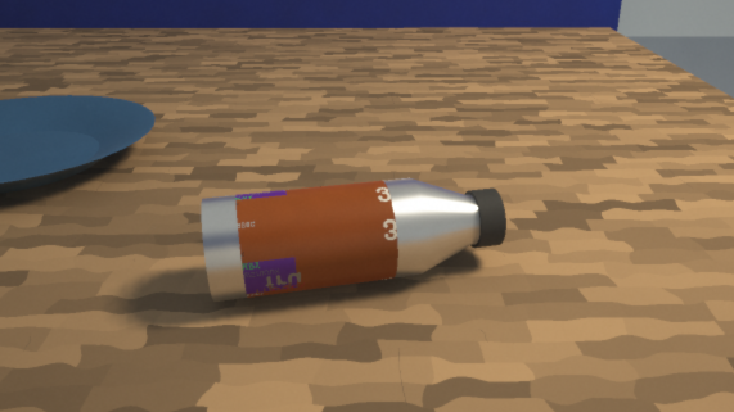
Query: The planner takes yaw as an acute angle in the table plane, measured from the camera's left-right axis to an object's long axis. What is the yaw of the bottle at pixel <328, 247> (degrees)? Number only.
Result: 11
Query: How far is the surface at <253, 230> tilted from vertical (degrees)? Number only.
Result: 44
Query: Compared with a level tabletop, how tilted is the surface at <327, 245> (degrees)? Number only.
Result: 72
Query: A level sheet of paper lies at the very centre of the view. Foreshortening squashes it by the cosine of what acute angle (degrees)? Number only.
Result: 64
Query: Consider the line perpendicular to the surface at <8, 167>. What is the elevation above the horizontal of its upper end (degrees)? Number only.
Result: 90
